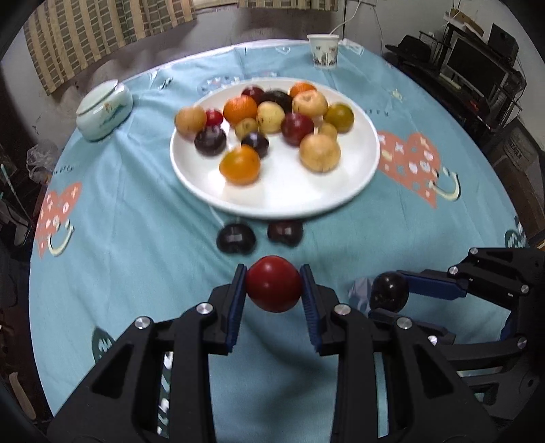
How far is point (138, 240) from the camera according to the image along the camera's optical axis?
19.6 cm

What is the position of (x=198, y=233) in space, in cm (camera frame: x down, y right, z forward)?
(1.7, -7.3, 20.0)

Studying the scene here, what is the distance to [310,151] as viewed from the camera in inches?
8.18

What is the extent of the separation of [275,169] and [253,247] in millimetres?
95

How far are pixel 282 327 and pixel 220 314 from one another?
103 mm

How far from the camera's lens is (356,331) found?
6.3 cm

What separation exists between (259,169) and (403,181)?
183 mm

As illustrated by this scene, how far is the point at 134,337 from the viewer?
5.4 cm

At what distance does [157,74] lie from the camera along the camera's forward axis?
401 mm

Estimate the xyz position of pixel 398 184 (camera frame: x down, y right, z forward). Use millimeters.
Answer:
(-40, 157, 225)

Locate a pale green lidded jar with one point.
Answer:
[104, 109]

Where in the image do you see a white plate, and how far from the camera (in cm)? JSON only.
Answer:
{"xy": [283, 201], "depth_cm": 20.9}

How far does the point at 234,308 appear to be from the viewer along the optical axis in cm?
8.2

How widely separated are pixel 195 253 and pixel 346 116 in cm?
23.9

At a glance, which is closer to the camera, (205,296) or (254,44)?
(205,296)

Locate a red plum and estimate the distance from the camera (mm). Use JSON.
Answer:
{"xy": [274, 284], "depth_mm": 103}

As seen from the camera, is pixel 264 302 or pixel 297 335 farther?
pixel 297 335

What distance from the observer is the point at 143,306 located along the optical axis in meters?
0.16

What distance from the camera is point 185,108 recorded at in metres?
0.21

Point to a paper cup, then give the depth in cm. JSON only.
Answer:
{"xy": [323, 51], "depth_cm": 33.6}
